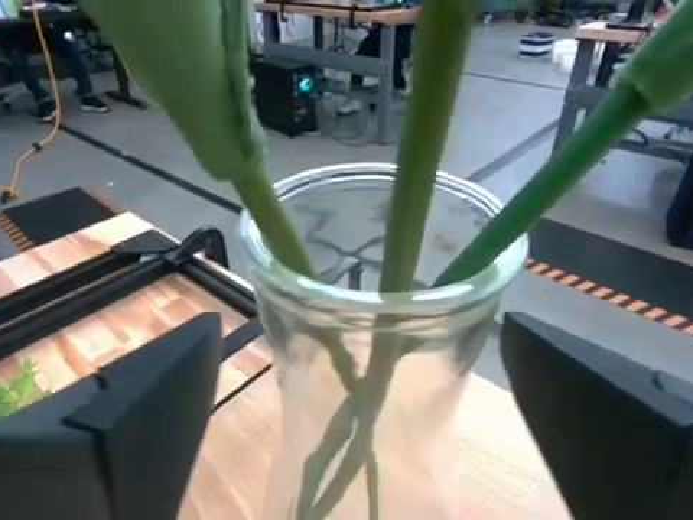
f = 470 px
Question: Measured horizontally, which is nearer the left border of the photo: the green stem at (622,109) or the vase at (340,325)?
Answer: the vase

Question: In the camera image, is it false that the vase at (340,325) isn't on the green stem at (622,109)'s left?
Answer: yes

